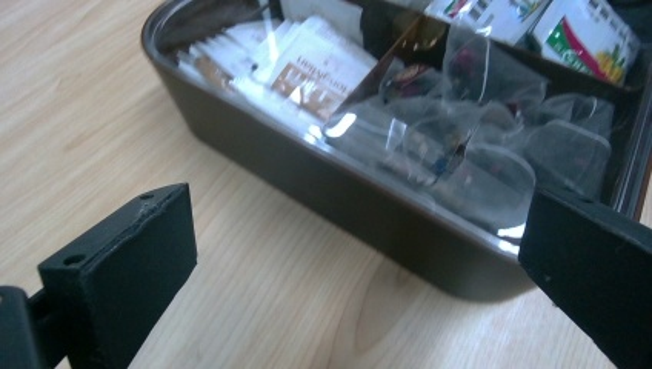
Compute the depth of point (452, 311) in camera coordinates.
a. 25.3in
b. 12.9in
c. 3.3in
d. 6.5in
d
What is the depth value of point (212, 14)?
a. 4.2in
b. 8.8in
b
Is point (296, 271) at less than 20in from the camera?
a. Yes
b. No
a
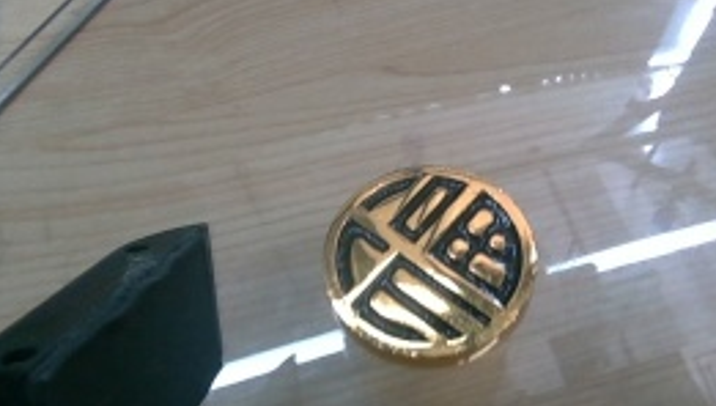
Compute the depth of point (401, 308) in camera coordinates.
a. 3.6in
b. 1.4in
c. 5.7in
d. 2.2in
a
What is the depth value of point (338, 311)?
a. 15.7in
b. 7.5in
c. 32.8in
d. 3.6in
d
Is point (495, 215) at less than 2.1in from the camera?
a. No
b. Yes
a
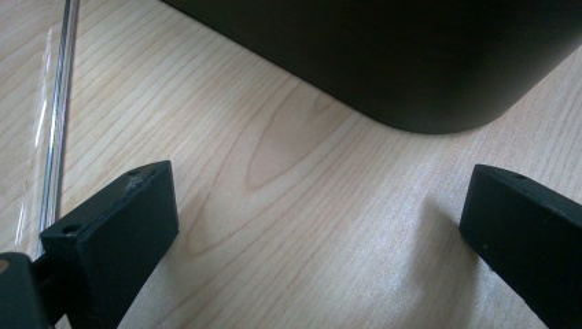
Compute the depth of point (549, 267) in camera coordinates.
a. 1.4in
b. 2.4in
b
What is the depth value of point (328, 161)?
a. 0.8in
b. 2.4in
c. 1.4in
d. 4.1in
d
Is point (188, 65) at less than 11in from the camera?
a. Yes
b. No
a
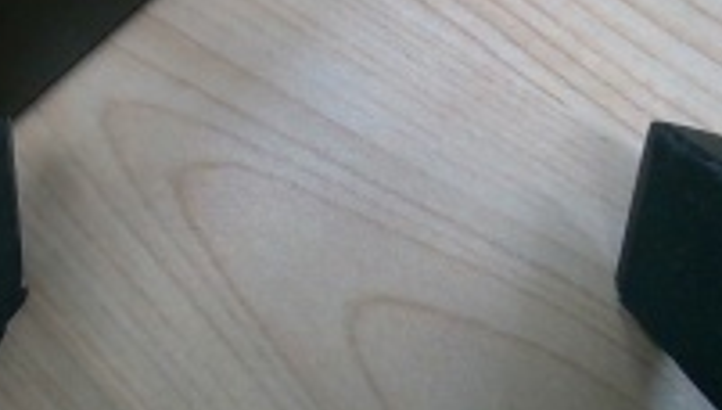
Compute the depth of point (677, 199) in camera coordinates.
a. 6.1in
b. 19.7in
c. 10.9in
d. 3.4in
d
What is the depth value of point (192, 242)?
a. 1.9in
b. 4.0in
b
Is point (95, 160) at less than 3in from the camera?
a. No
b. Yes
a
